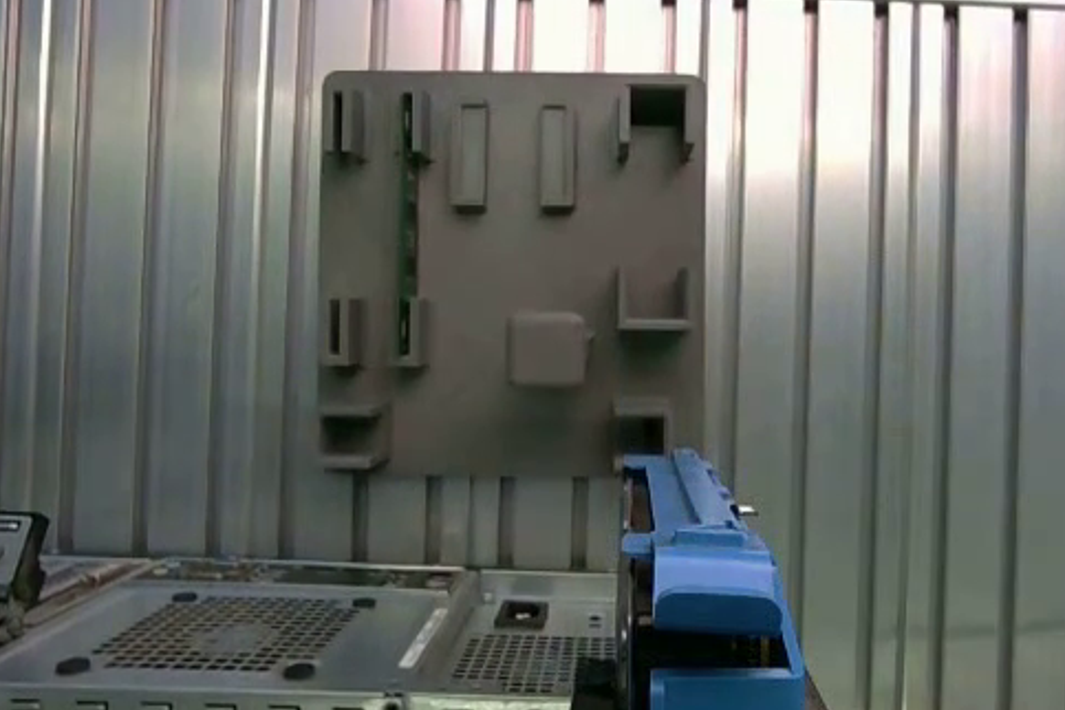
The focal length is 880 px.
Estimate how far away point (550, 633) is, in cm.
39.8
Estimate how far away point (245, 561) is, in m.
0.454
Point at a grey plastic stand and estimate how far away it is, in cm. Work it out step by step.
Position in the image: (512, 234)
Opposite edges: (512, 76), (512, 475)
Apparent size = 475 − 76 = 399 px
True size ≈ 21.4 cm
Distance = focal length × true size ÷ apparent size = 880 × 21.4 ÷ 399 = 47.2 cm
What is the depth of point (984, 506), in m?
0.484
